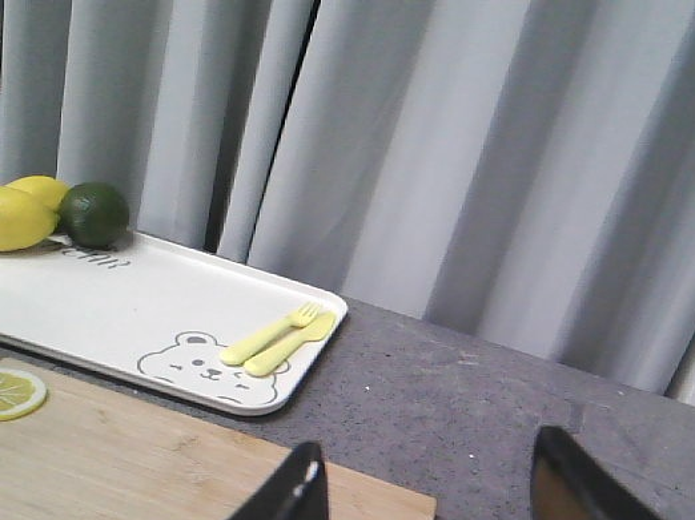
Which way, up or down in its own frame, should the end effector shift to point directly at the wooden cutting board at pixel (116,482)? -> You'd move down.
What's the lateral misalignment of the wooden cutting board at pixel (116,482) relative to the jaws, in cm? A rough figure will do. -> Probably 19 cm to the left.
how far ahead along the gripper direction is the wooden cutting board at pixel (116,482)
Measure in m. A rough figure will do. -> The wooden cutting board at pixel (116,482): 0.23 m.
